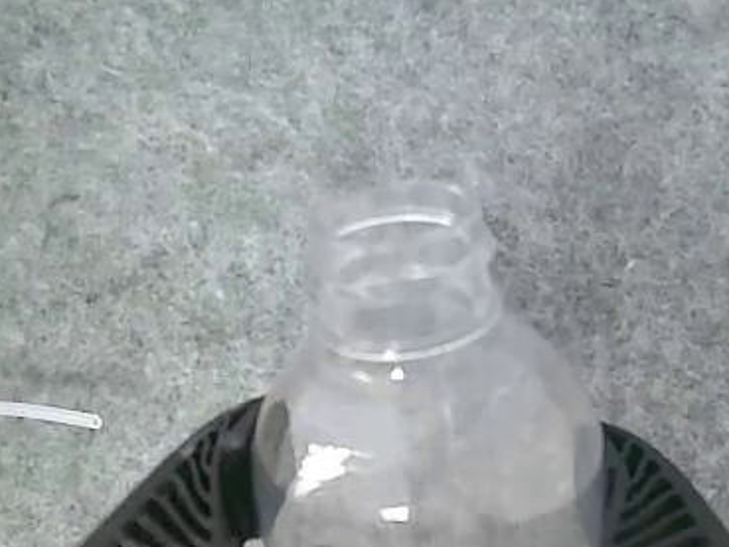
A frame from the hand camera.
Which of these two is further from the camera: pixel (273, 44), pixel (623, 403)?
Pixel (273, 44)
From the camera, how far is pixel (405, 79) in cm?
About 22.7 cm
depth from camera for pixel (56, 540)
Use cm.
About 21.1 cm
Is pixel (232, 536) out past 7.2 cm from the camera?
Yep
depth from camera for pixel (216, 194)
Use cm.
About 22.6 cm
